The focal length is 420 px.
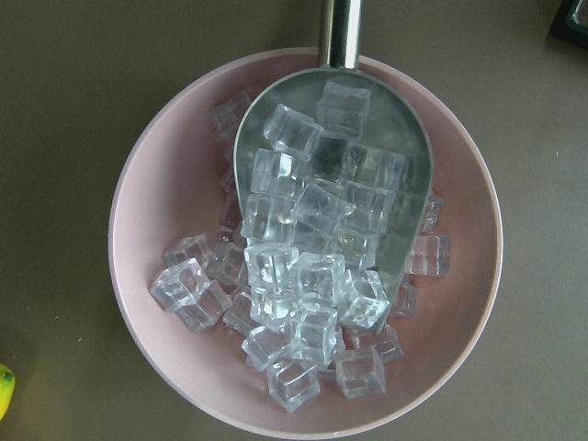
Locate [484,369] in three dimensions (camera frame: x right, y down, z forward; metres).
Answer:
(0.142, 0.113, 0.317)

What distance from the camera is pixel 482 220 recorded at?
0.726 ft

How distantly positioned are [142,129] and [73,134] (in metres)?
0.052

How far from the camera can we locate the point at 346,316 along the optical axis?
0.224 meters

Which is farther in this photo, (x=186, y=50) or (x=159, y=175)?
(x=186, y=50)

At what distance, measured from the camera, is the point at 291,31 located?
30.4 centimetres

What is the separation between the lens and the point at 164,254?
0.859ft

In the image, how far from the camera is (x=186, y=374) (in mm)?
232

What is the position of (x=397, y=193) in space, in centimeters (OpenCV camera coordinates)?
(5.3, -1.3, 21.9)

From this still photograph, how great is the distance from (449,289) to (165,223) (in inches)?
6.89

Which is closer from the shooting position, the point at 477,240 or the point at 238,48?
the point at 477,240

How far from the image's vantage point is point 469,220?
234 mm

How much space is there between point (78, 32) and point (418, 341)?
0.315 meters

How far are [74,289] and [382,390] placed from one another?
0.234 meters

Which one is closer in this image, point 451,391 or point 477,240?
point 477,240

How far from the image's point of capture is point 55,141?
0.313m

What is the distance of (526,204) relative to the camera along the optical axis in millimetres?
308

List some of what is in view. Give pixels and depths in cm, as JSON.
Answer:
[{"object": "metal scoop", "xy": [321, 211], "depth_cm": 22.1}, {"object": "pink bowl", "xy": [156, 174], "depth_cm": 23.6}]
